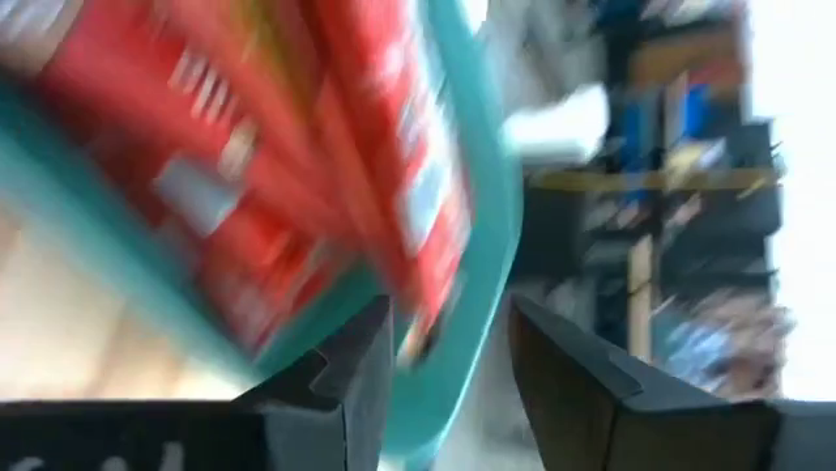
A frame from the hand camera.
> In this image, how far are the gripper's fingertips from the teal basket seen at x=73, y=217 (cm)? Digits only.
14.2
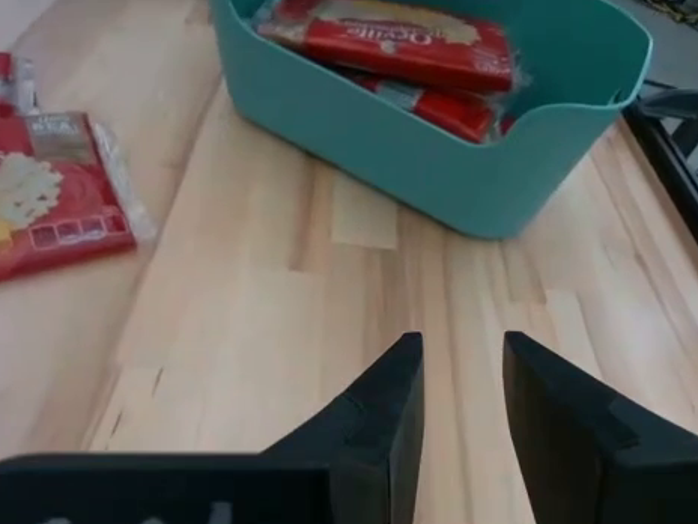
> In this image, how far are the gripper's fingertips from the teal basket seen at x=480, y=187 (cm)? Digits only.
18.8
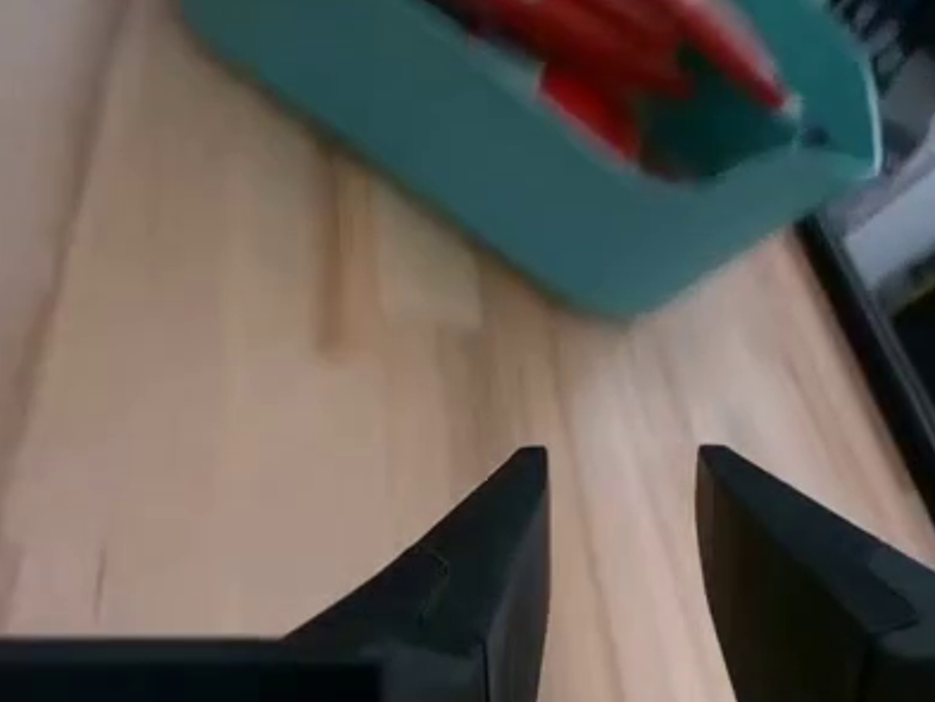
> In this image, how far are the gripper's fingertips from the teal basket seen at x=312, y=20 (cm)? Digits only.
21.9
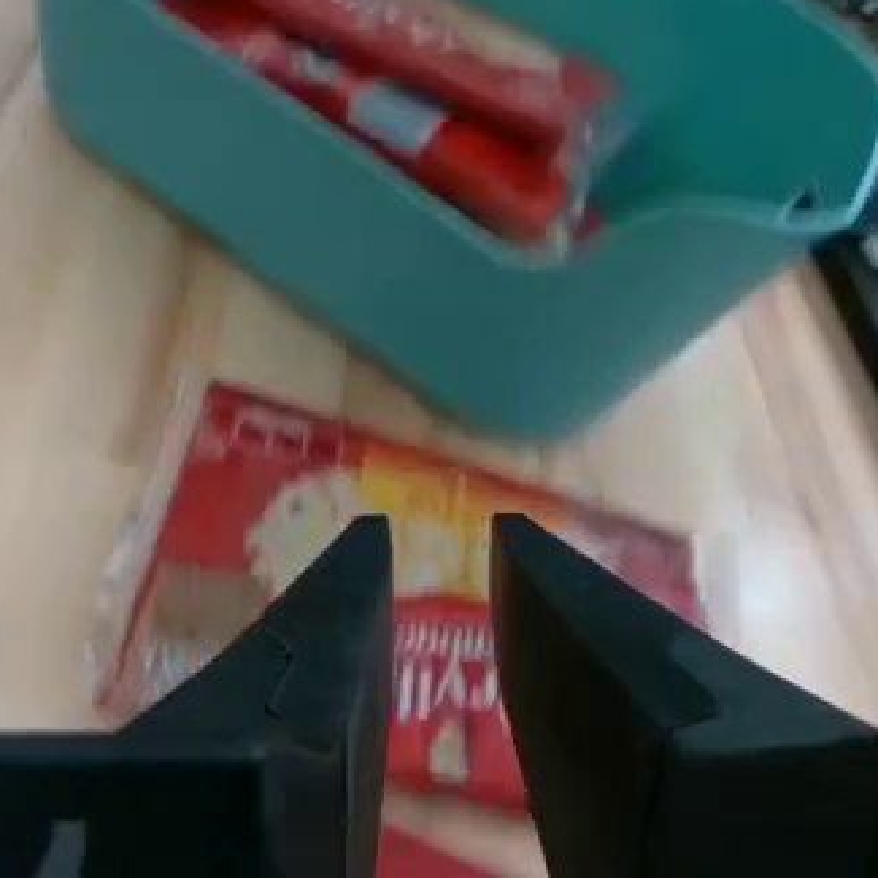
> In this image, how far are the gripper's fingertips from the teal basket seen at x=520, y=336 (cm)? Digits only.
15.0
